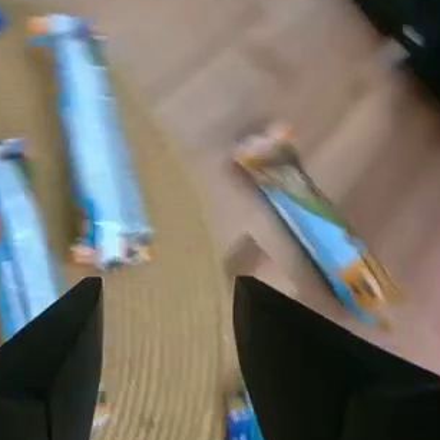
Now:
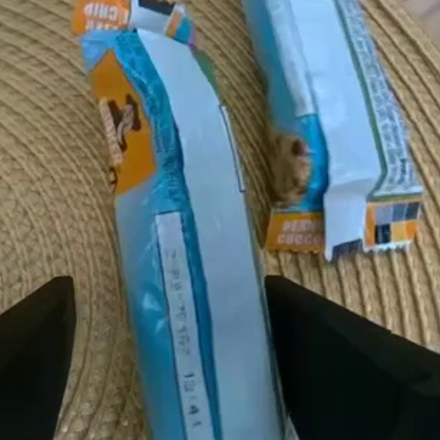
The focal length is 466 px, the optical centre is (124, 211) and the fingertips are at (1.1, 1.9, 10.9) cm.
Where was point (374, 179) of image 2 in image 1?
[121, 227]
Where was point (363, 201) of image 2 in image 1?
[116, 237]
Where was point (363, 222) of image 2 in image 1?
[117, 248]
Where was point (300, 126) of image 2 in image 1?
[83, 204]
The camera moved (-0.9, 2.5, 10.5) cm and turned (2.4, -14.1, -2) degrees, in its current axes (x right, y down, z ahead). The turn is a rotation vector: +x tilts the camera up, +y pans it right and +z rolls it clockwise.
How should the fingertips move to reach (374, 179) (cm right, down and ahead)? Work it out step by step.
Same point in image 1: (121, 227)
Lens distortion: small
With the camera's turn undone = (121, 227) rotated by (-2.4, 14.1, 2) degrees = (237, 249)
Parallax in x = 237 - 374 = -137 px
Pixels from centre = 237 - 124 = 113 px
Depth = (focal length × move right - pixels from centre × move ahead) / parallax = (466 × (-0.9) - 113 × 10.5) / (-137) = (-419.4 - 1186.5) / (-137) = -1605.9 / (-137) = 11.7 cm
Right of the camera = (x - centre x) × depth / focal length = (374 - 124) × 11.7 / 466 = 6.3 cm
Down from the camera = (y - centre y) × depth / focal length = (179 - 211) × 11.7 / 466 = -0.8 cm
From the fingertips = (right, down, depth) - fingertips = (6.3, -0.8, 11.7) - (1.1, 1.9, 10.9) = (5.2, -2.7, 0.8) cm
Between the fingers? no
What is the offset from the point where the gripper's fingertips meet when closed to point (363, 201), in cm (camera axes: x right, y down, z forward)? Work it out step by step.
Same point in image 1: (116, 237)
Lens distortion: small
With the camera's turn undone = (116, 237) rotated by (-2.4, 14.1, 2) degrees = (231, 259)
Parallax in x = 231 - 363 = -132 px
Pixels from centre = 231 - 124 = 107 px
Depth = (focal length × move right - pixels from centre × move ahead) / parallax = (466 × (-0.9) - 107 × 10.5) / (-132) = (-419.4 - 1123.5) / (-132) = -1542.9 / (-132) = 11.7 cm
Right of the camera = (x - centre x) × depth / focal length = (363 - 124) × 11.7 / 466 = 6.0 cm
Down from the camera = (y - centre y) × depth / focal length = (201 - 211) × 11.7 / 466 = -0.3 cm
From the fingertips = (right, down, depth) - fingertips = (6.0, -0.3, 11.7) - (1.1, 1.9, 10.9) = (4.9, -2.2, 0.8) cm
Between the fingers? maybe
